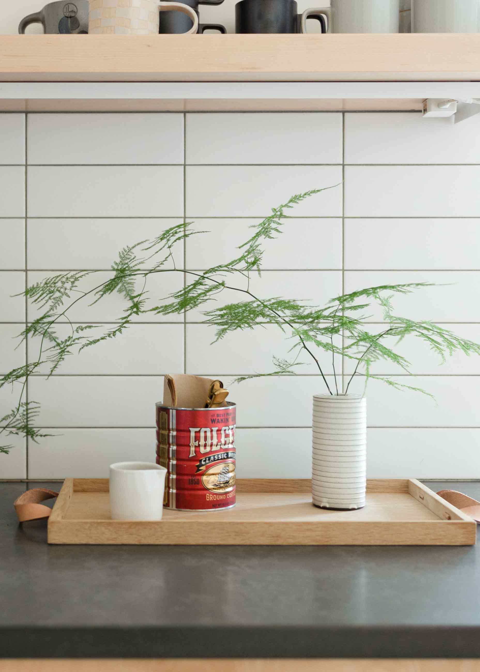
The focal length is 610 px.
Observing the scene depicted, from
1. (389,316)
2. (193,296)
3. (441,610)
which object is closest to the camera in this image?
(441,610)

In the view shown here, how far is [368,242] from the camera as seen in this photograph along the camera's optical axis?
4.37ft

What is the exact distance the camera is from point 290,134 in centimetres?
132

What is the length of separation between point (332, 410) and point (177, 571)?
15.2 inches

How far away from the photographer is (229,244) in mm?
1320

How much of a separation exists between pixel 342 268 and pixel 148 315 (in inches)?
17.1

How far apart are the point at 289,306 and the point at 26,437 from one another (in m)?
0.65

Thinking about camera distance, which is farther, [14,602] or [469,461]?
[469,461]

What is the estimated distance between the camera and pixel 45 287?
130 centimetres

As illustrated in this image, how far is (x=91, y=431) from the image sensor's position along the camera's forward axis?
52.1 inches

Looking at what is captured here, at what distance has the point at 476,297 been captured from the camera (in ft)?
4.39

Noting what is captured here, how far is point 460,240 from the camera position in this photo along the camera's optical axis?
4.38 ft

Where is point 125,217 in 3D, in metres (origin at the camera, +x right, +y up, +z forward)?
(-0.25, 0.26, 1.32)

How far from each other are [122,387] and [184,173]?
48 cm

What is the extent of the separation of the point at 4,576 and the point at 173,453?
32cm

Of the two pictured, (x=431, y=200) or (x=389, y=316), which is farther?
(x=431, y=200)

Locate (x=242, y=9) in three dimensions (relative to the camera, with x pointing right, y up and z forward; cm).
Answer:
(0, 60, 112)

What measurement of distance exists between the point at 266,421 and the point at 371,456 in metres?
0.24

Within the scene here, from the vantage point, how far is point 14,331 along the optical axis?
4.34 feet

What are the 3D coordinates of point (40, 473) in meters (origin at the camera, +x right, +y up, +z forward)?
(-0.43, -0.30, 1.32)

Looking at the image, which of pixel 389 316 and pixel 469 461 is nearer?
pixel 389 316

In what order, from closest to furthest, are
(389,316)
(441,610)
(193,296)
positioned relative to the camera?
(441,610), (389,316), (193,296)

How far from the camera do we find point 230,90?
103cm
